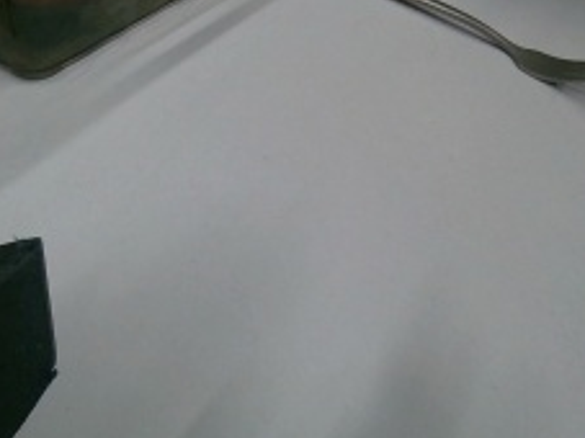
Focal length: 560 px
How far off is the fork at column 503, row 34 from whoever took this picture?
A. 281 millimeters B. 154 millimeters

A.

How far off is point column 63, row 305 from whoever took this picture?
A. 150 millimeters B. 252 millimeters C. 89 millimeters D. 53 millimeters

A.

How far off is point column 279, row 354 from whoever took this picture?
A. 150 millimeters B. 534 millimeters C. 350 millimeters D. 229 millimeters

A.

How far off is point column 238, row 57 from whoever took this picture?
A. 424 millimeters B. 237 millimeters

B.

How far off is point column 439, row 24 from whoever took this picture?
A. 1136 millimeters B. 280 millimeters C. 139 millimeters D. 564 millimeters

B.

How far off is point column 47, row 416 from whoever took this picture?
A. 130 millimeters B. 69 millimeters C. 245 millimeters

A.

